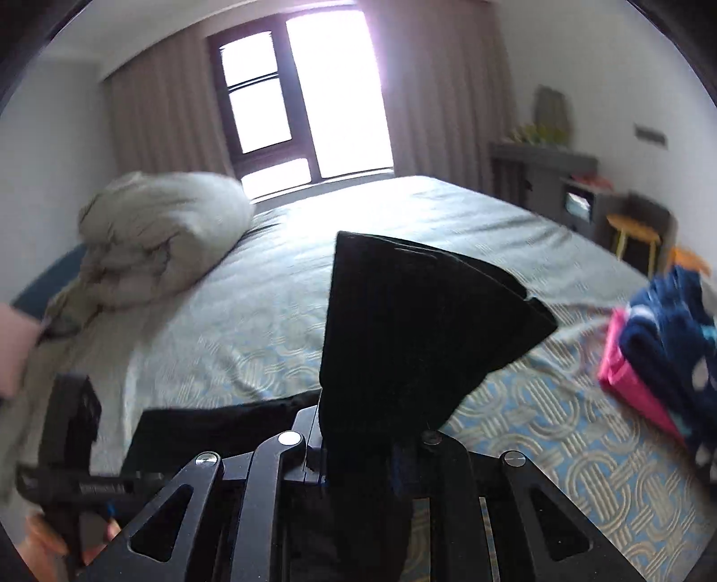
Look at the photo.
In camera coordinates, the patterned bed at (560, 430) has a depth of 0.19 meters.
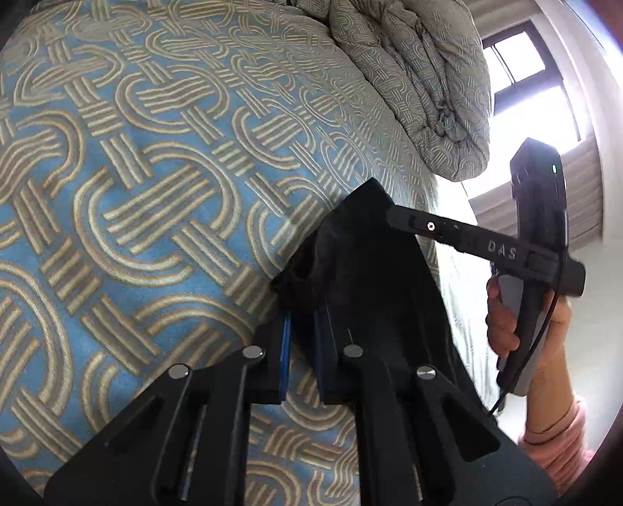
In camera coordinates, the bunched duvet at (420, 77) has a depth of 0.40 meters.
